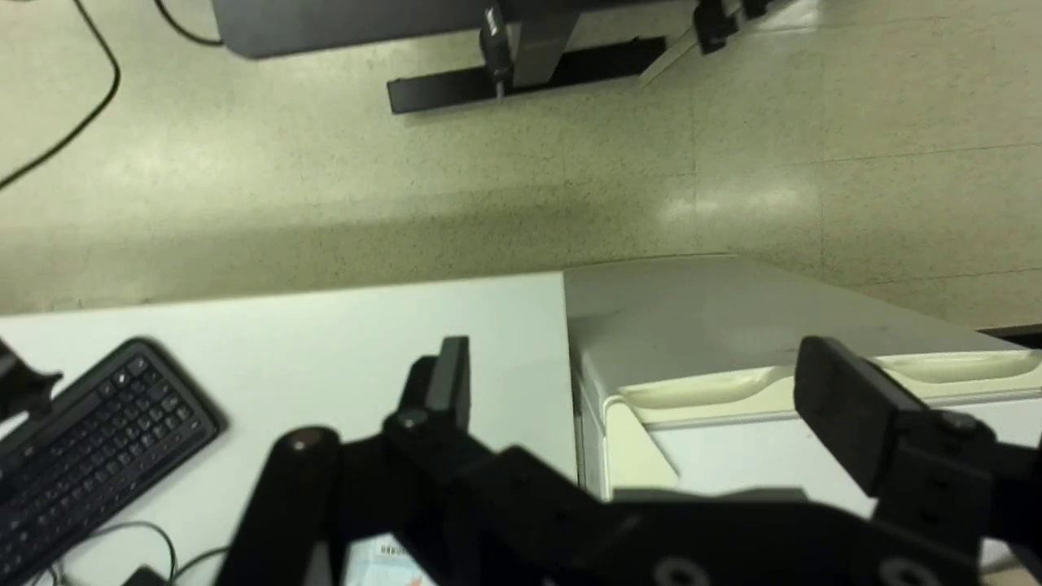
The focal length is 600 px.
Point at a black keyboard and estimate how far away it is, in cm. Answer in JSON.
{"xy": [106, 456], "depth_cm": 71.5}
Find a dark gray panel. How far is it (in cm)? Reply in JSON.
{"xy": [351, 24], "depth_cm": 48.5}
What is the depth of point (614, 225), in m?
1.411
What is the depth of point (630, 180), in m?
1.395
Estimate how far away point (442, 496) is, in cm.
9.9
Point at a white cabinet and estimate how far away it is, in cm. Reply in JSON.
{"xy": [750, 456], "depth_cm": 60.8}
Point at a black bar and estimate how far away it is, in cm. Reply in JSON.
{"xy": [439, 90], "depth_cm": 130.6}
